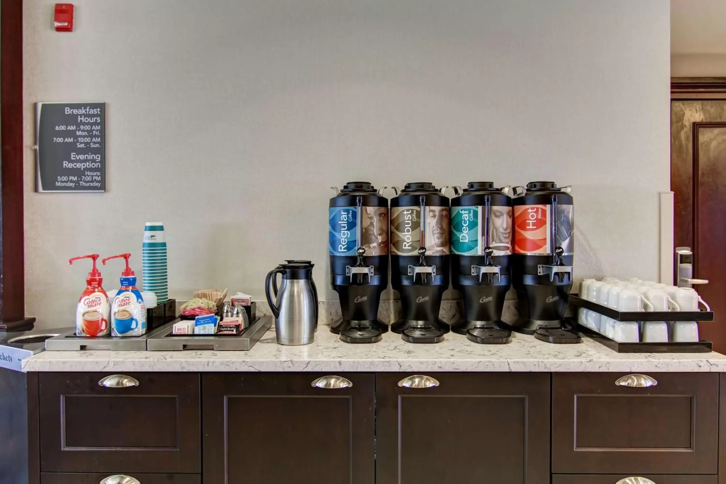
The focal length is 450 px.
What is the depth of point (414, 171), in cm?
196.8
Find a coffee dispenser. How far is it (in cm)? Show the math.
Location: (542, 260)
Edge pixels: (542, 181), (544, 339)
Span in pixels = √((544 - 542)² + (339 - 181)²) = 158 px
Real span ≈ 59.7 cm
Depth = focal length × real span / span in pixels = 450 × 59.7 / 158 = 170.0 cm
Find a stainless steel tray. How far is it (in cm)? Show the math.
Location: (210, 340)
Edge pixels: (147, 346), (268, 328)
Span in pixels = √((268 - 147)² + (346 - 328)²) = 122 px
Real span ≈ 42.3 cm
Depth = focal length × real span / span in pixels = 450 × 42.3 / 122 = 156.0 cm
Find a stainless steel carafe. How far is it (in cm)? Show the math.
Location: (293, 303)
Edge pixels: (290, 263), (297, 344)
Span in pixels = √((297 - 290)² + (344 - 263)²) = 81 px
Real span ≈ 29.1 cm
Depth = focal length × real span / span in pixels = 450 × 29.1 / 81 = 161.7 cm
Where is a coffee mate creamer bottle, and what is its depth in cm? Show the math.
Location: (92, 304)
Edge pixels: (91, 254), (94, 335)
Span in pixels = √((94 - 91)² + (335 - 254)²) = 81 px
Real span ≈ 28.7 cm
Depth = focal length × real span / span in pixels = 450 × 28.7 / 81 = 159.4 cm
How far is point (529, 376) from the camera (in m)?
1.429
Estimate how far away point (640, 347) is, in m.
1.504
